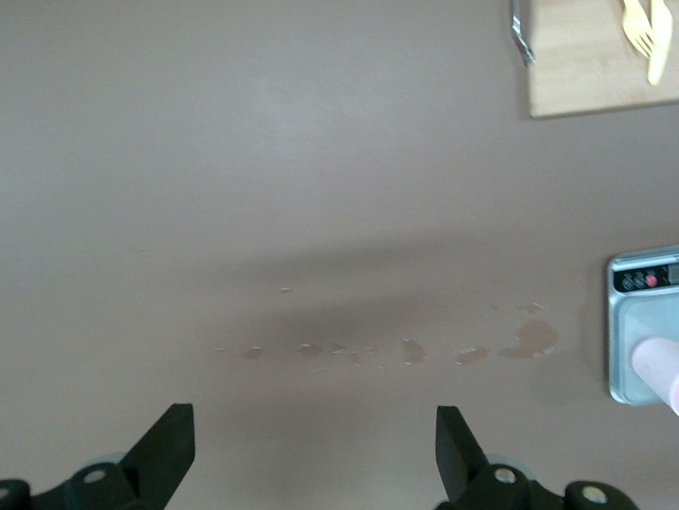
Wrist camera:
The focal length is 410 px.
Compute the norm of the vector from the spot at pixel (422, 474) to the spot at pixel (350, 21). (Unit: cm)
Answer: About 58.9 cm.
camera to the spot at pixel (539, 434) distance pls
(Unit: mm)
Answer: I'd estimate 568 mm.
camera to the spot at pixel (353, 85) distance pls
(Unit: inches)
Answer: Maybe 18.4 in.
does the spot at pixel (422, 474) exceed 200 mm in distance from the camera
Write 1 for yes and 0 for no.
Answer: 1
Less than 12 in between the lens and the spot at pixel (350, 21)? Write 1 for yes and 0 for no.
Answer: 0
